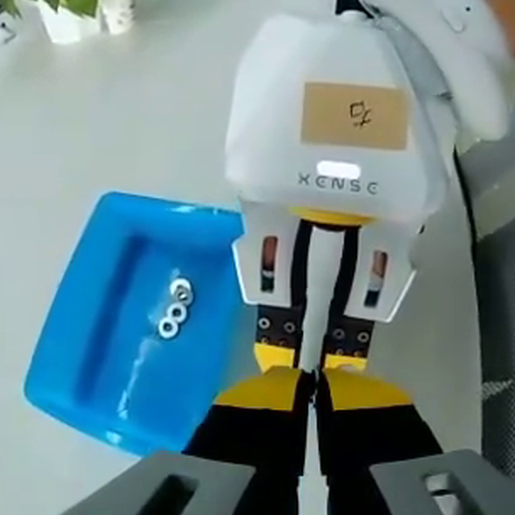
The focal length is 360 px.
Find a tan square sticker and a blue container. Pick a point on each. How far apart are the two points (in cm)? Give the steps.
Tan square sticker: at (343, 114), depth ≈ 8.1 cm
Blue container: at (124, 385), depth ≈ 20.5 cm
Offset across the image ≈ 20.1 cm
Depth offset = 20.5 - 8.1 = 12.4 cm
Total distance = sqrt(offset across the image^2 + depth offset^2) = sqrt(20.1^2 + 12.4^2) = 23.6 cm
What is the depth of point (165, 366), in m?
0.22
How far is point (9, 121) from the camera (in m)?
0.36
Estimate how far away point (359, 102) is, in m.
0.08
